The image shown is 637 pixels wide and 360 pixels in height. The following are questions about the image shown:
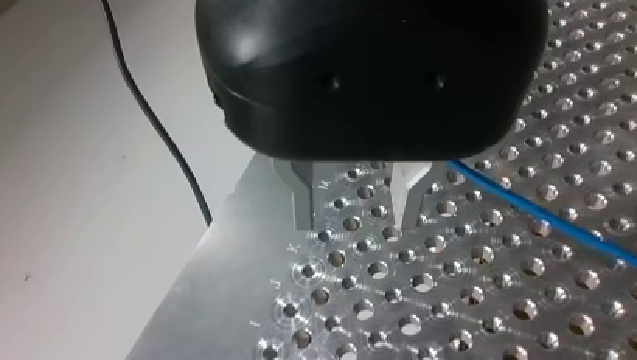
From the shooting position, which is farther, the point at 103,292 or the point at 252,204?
the point at 103,292

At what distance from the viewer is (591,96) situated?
0.248 metres

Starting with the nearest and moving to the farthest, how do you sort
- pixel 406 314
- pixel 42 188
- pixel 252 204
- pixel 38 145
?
pixel 406 314, pixel 252 204, pixel 42 188, pixel 38 145

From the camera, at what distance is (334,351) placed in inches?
7.50

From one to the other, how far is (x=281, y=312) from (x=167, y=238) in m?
0.959

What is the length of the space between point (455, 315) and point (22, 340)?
1.123 meters

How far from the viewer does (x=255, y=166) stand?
265 mm

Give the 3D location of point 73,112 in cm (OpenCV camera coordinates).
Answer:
(-77.1, -21.2, 150.6)

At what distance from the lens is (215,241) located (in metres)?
0.238

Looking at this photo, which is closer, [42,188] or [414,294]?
[414,294]

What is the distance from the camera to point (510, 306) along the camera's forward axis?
0.187 meters

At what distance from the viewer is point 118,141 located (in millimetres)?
1368

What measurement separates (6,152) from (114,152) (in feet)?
1.267

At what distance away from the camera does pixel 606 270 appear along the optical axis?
18.8cm

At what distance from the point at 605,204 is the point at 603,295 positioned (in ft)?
0.147

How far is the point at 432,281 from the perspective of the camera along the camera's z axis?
201 millimetres

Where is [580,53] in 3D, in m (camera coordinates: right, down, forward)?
(0.147, -0.071, 0.268)
